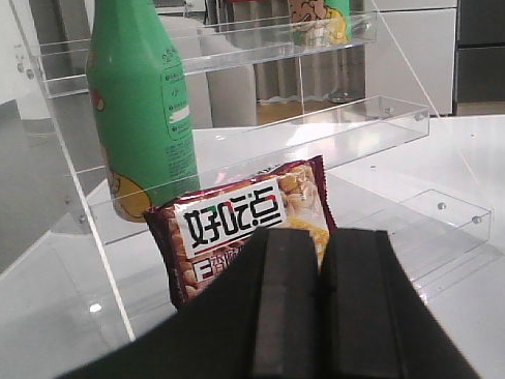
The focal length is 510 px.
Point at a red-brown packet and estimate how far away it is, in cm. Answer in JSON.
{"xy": [200, 230], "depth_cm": 34.3}
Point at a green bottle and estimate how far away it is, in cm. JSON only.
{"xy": [136, 77], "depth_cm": 34.1}
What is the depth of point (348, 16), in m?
0.541
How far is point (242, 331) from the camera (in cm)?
7.7
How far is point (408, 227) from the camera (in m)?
0.551
